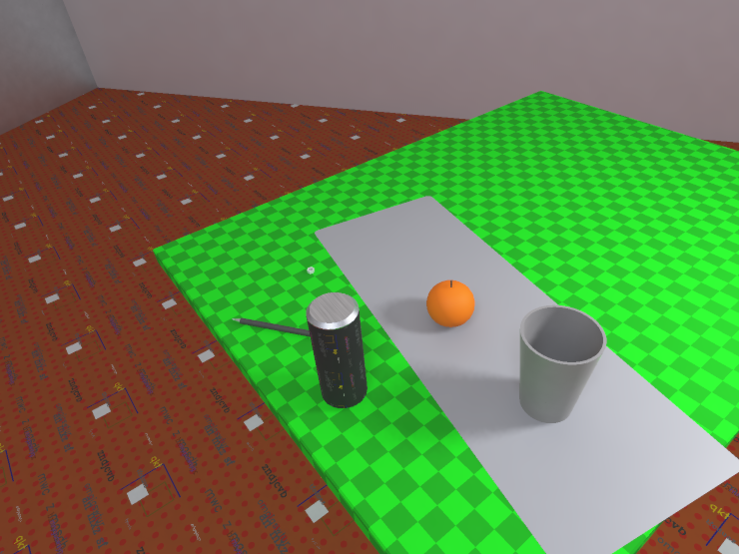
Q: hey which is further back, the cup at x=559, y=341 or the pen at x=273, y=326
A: The pen
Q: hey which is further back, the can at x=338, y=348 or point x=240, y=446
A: Point x=240, y=446
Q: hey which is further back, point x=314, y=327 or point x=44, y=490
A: Point x=44, y=490
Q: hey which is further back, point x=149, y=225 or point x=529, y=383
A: Point x=149, y=225
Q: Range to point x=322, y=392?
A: 0.581 metres
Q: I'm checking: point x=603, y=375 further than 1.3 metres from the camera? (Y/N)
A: N
